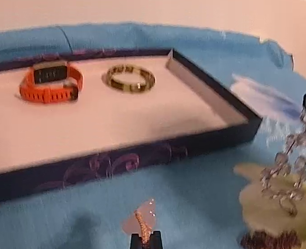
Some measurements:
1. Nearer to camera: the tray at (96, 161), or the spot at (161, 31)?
the tray at (96, 161)
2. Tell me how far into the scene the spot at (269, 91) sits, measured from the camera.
about 43.0 cm
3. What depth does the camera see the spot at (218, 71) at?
about 44.8 cm
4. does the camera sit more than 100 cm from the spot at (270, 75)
no
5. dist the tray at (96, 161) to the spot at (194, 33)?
about 38.1 cm
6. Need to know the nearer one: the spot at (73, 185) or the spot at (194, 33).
the spot at (73, 185)
